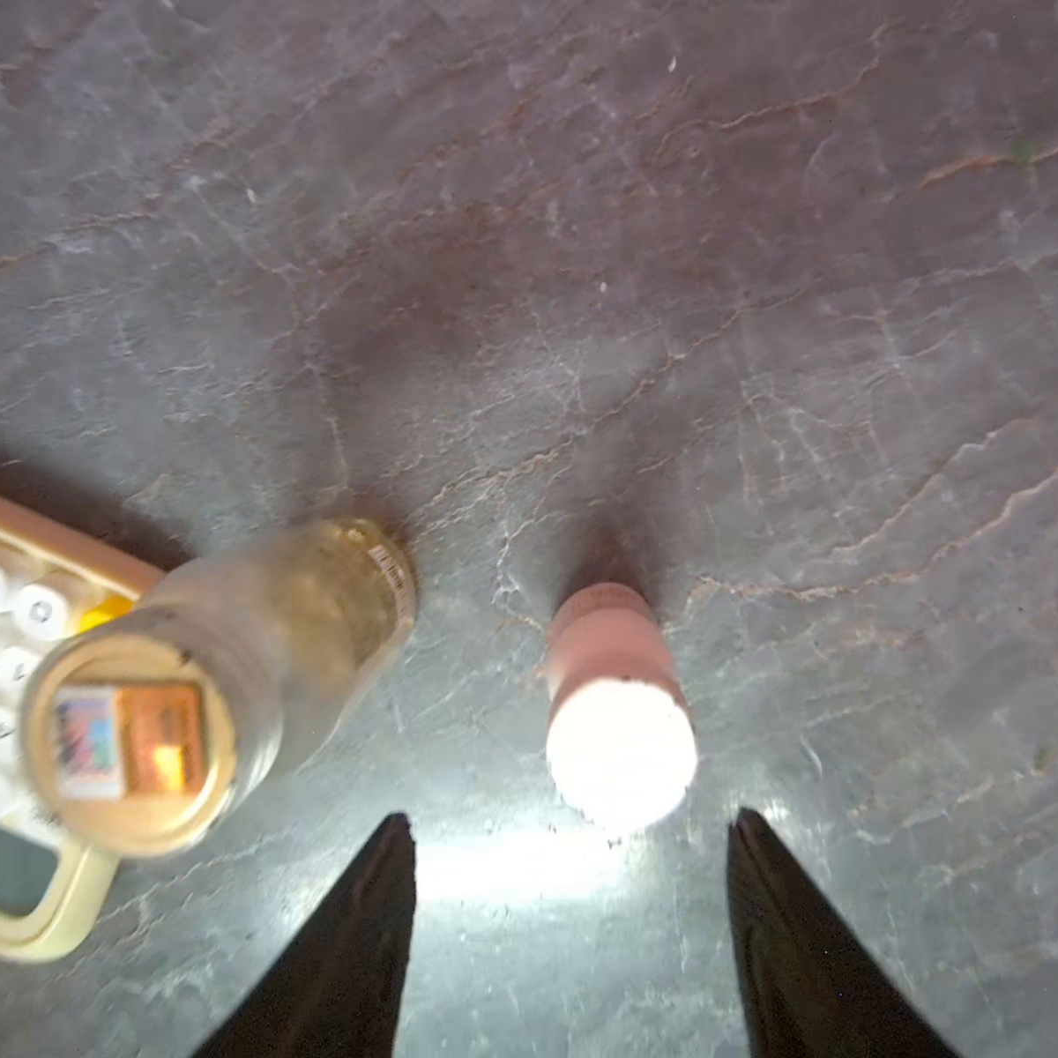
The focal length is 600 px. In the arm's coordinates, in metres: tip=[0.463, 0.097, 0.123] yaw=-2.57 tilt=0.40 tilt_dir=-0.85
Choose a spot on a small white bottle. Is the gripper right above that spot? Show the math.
Small white bottle: pixel (621, 750)
Where the gripper would land: (566, 763)
Gap right in the picture ≈ 0.011 m
Gap up in the picture ≈ 0.002 m
Picture right, in the arm's axes = (cos(yaw), sin(yaw)) = (cos(-2.57), sin(-2.57)) = (-0.841, -0.541)
Picture up, in the arm's axes = (-sin(yaw), cos(yaw)) = (0.541, -0.841)
Move = gap right × picture right + gap up × picture up = 0.011 × (-0.841, -0.541) + 0.002 × (0.541, -0.841) = (-0.008, -0.008) m
New position = tip + move = (0.463, 0.097) + (-0.008, -0.008) = (0.455, 0.089) m
Length of the move = √((-0.008)² + (-0.008)²) = 0.011 m
Lined up (within 0.02 m)? 0.011 < 0.02, so yes
